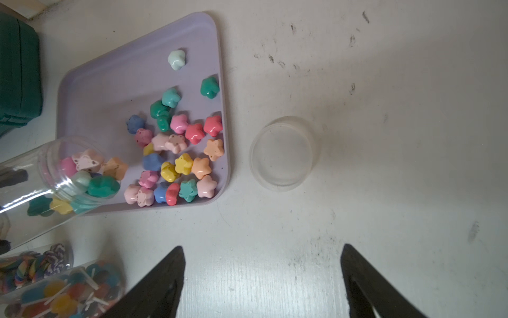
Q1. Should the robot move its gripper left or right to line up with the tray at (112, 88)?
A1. Left.

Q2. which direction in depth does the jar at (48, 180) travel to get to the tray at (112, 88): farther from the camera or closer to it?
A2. Farther.

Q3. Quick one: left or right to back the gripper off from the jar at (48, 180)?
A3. Right.

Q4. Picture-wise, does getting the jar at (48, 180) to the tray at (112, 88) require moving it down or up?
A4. Up.

